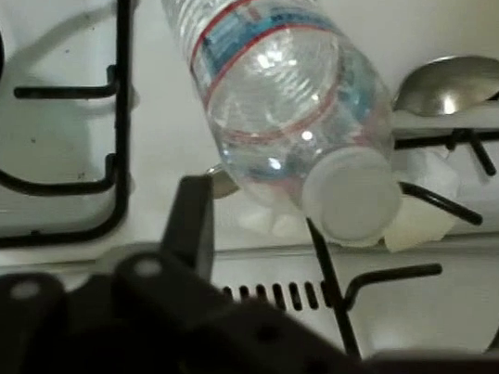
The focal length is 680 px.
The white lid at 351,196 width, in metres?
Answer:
0.028
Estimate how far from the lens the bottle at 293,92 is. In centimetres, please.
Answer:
21.1
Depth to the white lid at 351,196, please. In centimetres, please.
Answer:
19.9
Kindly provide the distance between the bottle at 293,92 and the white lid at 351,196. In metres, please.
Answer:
0.037
